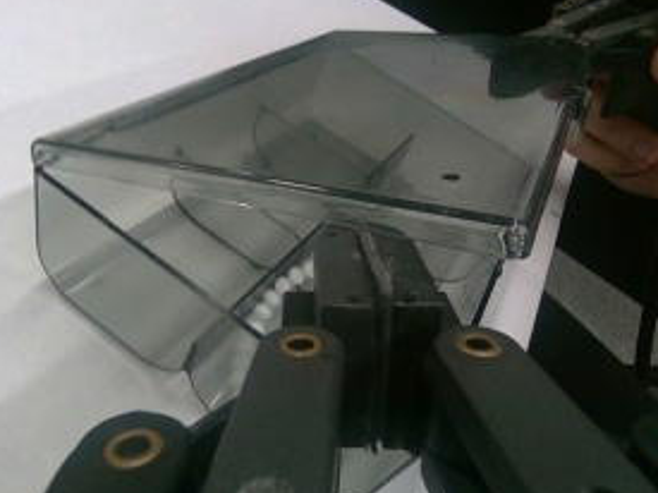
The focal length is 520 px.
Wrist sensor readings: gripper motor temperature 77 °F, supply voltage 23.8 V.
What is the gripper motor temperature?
The gripper motor temperature is 77 °F.
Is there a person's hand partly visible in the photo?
Yes, part of a hand can be seen at the right edge.
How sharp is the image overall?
The image is somewhat soft and grainy, with fine detail a little blurred.
The spot at (137, 27) vs the spot at (262, 118): is the first one nearer the camera? Answer yes or no.
No.
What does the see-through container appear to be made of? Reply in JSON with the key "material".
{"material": "plastic"}
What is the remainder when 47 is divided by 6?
The remainder is 5, because 6 times 7 is 42 and 47 minus 42 is 5.
Tell me how far into the scene the hinged lid seen at (324, 123) sits, measured from the camera.
Around 17.7 cm.
